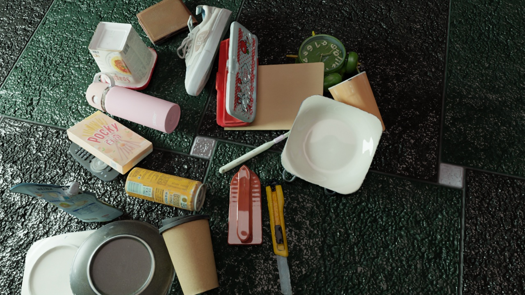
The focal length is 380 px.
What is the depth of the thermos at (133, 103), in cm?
80.3
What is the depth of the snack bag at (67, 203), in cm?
65.9
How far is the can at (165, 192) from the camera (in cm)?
72.8
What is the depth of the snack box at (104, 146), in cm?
78.3
